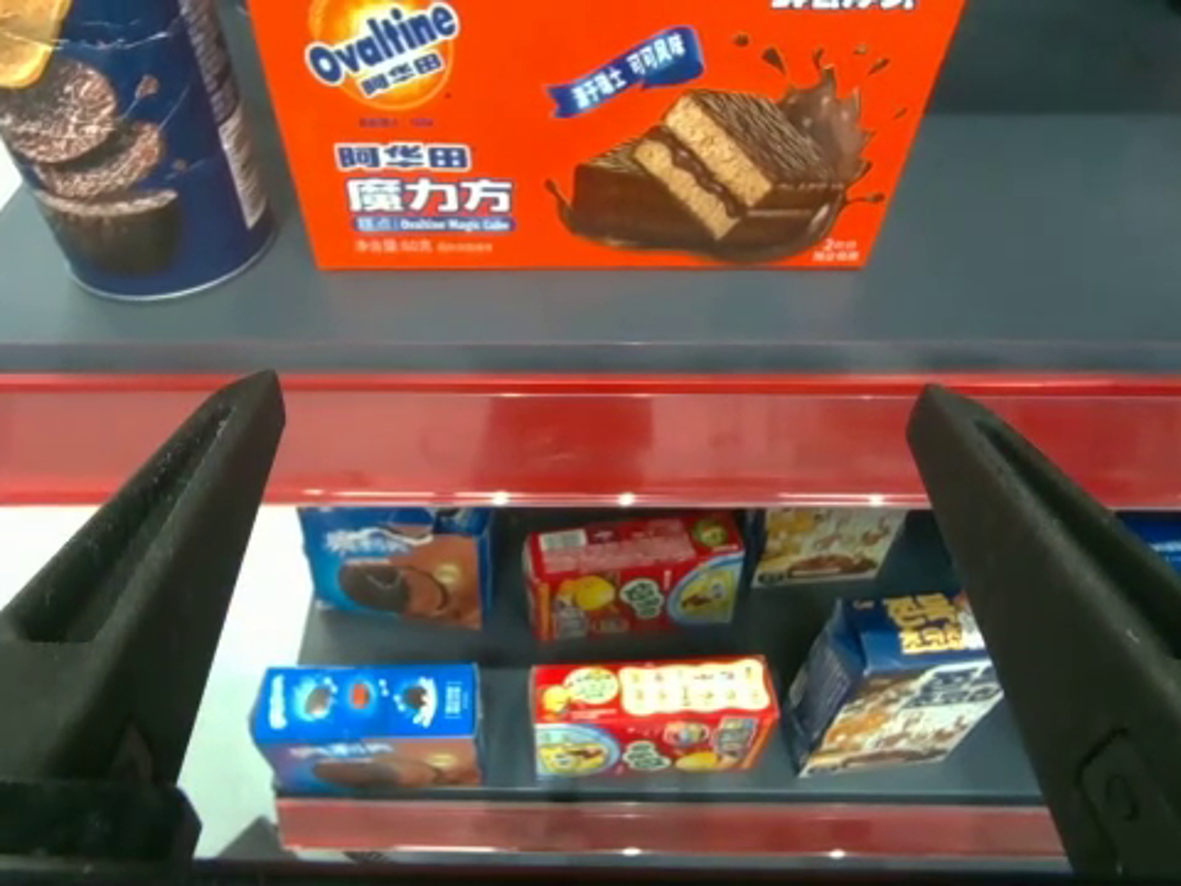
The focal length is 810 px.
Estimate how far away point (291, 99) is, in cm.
21.5
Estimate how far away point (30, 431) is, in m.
0.241
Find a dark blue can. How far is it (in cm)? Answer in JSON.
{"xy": [126, 136], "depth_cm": 21.6}
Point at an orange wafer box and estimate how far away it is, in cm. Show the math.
Location: (591, 124)
Endpoints: (281, 135), (914, 135)
Apparent size = 914 - 281 = 633 px
Real size: about 17.4 cm
Distance from the camera = focal length * real size / apparent size = 810 * 17.4 / 633 = 22.3 cm
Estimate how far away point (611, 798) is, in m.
0.524
